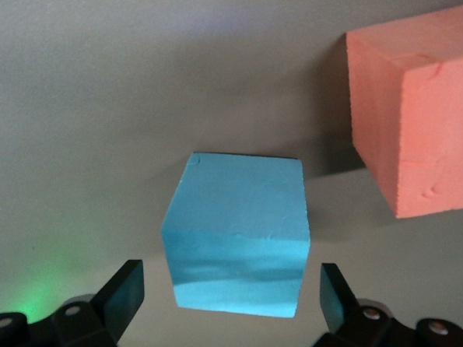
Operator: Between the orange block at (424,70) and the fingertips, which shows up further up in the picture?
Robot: the orange block at (424,70)
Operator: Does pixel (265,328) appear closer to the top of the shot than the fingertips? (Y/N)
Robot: N
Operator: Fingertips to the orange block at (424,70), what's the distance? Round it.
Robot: around 5 in
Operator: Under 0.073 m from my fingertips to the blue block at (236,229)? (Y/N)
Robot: Y
